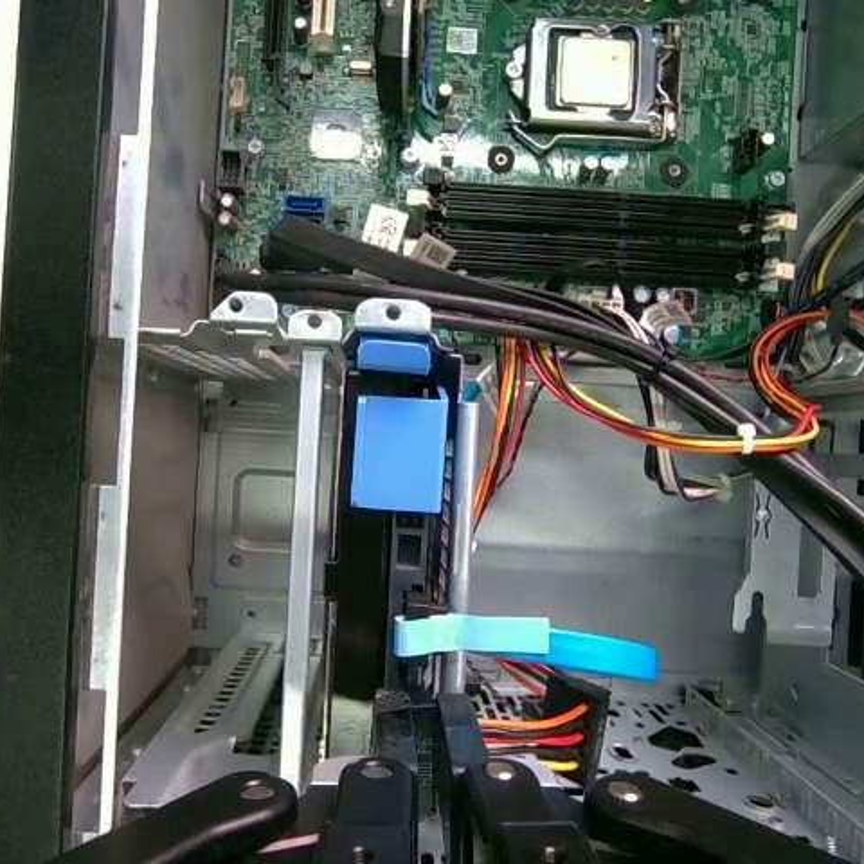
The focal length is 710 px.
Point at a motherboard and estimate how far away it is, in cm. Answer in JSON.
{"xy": [535, 135], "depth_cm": 30.4}
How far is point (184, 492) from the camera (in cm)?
28.9
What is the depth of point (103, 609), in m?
0.152
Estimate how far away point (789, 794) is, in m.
0.224
